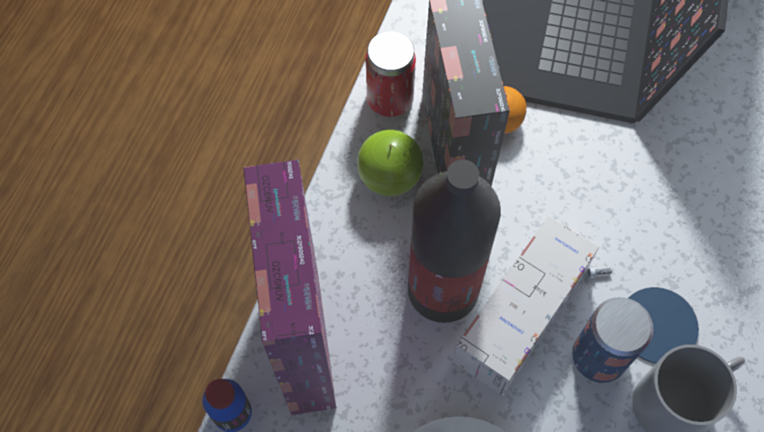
* **measured depth of the box at column 524, row 305:** 107.7 cm.
* **foreground pick, the bottle at column 451, row 242 vs the point at column 598, row 60:** The bottle at column 451, row 242.
* **depth at the point at column 387, row 38:** 117.3 cm.
* **camera depth of the point at column 647, row 387:** 103.9 cm.
* **the point at column 664, row 298 distance from viewpoint:** 114.9 cm.
